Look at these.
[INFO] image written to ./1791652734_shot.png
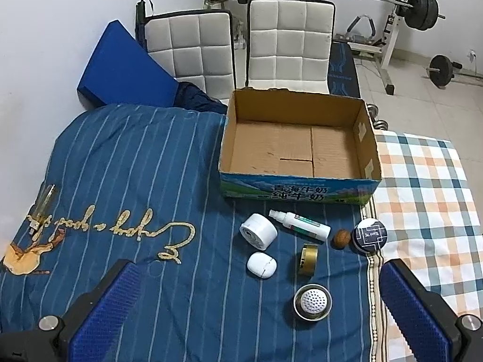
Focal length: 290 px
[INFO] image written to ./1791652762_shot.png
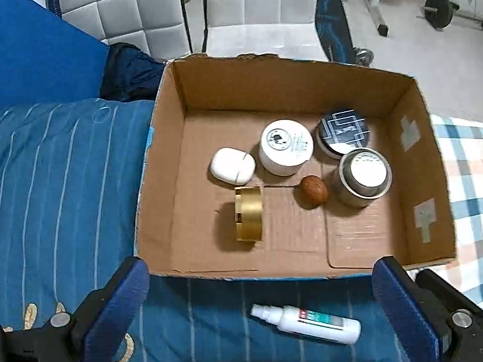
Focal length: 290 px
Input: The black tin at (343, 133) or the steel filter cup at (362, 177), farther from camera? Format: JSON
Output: {"value": "black tin"}
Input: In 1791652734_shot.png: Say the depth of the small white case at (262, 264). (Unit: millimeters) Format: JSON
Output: {"value_mm": 518}
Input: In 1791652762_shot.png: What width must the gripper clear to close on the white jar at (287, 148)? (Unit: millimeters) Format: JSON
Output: {"value_mm": 74}
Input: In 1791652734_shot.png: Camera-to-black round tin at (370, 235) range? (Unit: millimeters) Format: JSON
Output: {"value_mm": 545}
